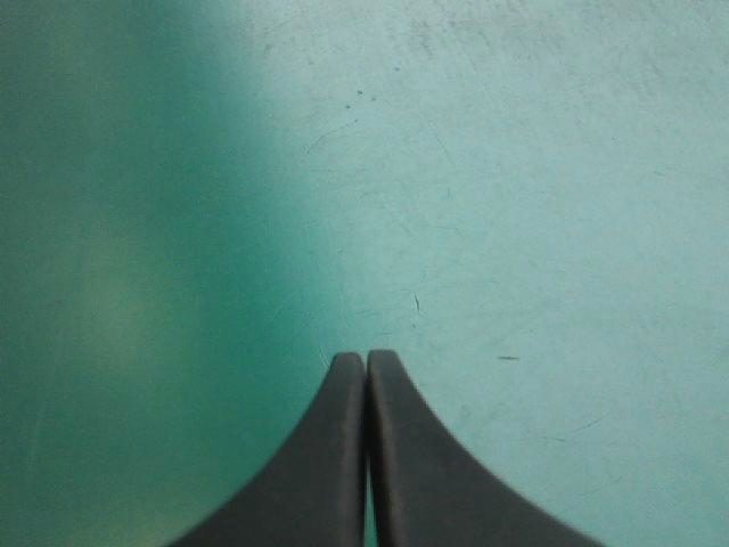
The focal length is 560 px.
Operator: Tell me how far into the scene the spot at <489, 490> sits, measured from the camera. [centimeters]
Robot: 6.9 cm.
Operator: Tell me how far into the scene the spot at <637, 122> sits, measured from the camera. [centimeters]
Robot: 32.5 cm.
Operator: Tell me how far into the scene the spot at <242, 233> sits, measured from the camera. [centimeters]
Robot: 32.0 cm.
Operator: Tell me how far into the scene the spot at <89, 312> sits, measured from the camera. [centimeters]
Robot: 30.6 cm.
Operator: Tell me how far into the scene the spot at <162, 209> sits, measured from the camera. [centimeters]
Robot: 33.3 cm.
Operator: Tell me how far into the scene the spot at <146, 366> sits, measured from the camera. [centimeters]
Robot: 28.8 cm.
